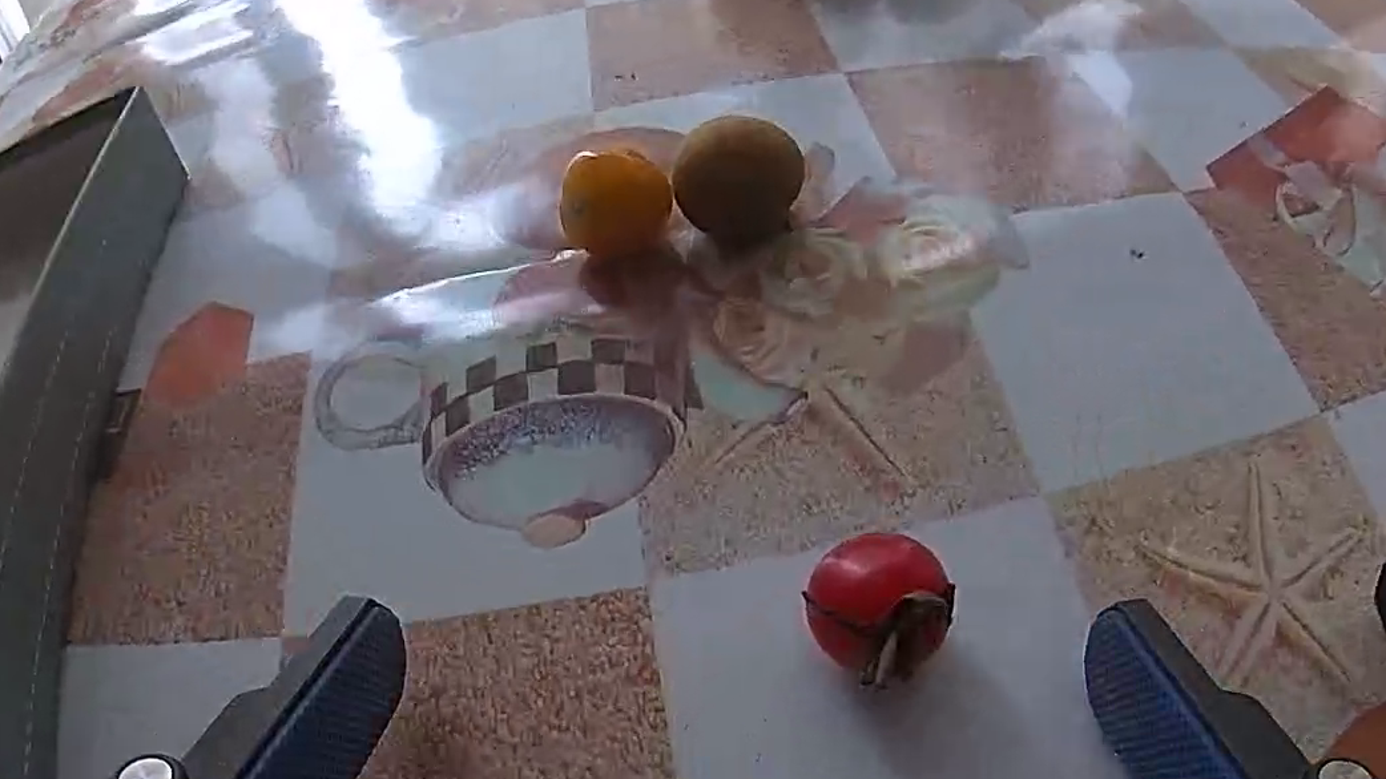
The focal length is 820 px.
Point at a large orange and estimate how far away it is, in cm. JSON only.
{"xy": [616, 193], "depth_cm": 15.7}
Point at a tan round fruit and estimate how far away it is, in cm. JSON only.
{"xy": [742, 169], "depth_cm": 15.8}
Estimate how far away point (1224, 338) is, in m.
0.147
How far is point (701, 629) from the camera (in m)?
0.120
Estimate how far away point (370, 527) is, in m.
0.133
